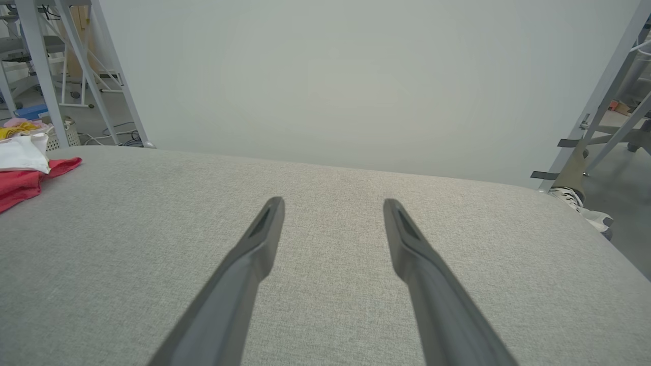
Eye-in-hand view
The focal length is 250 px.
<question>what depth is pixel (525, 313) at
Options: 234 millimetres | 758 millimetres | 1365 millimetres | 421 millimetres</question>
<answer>234 millimetres</answer>
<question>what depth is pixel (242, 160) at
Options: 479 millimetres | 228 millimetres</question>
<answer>479 millimetres</answer>
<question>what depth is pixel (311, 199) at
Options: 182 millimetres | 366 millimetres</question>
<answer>366 millimetres</answer>
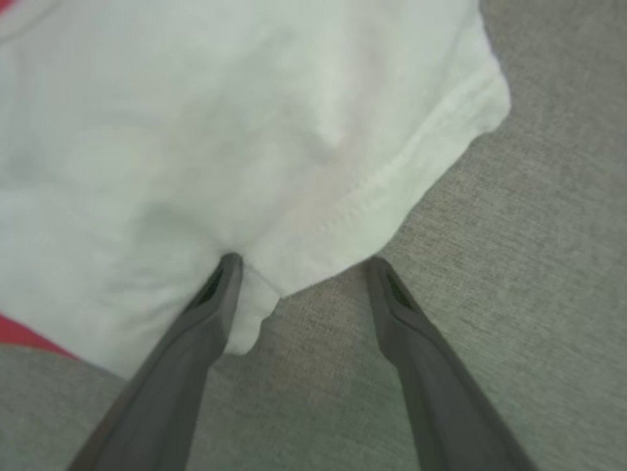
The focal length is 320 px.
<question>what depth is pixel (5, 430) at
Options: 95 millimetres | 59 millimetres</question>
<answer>95 millimetres</answer>
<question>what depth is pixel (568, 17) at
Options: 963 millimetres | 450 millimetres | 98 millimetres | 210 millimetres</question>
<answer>98 millimetres</answer>
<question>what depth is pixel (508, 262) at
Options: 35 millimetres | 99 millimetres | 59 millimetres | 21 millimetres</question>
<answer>99 millimetres</answer>
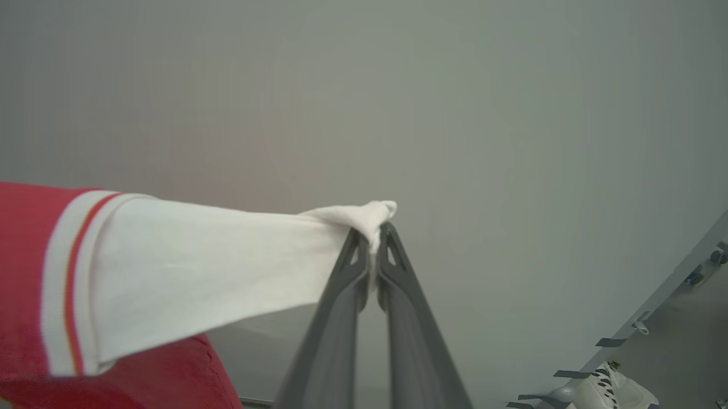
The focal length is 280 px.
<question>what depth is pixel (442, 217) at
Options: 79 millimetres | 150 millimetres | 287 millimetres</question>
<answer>287 millimetres</answer>
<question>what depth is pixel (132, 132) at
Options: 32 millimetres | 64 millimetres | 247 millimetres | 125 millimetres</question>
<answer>247 millimetres</answer>
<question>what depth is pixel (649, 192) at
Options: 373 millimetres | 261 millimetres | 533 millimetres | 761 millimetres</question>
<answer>261 millimetres</answer>
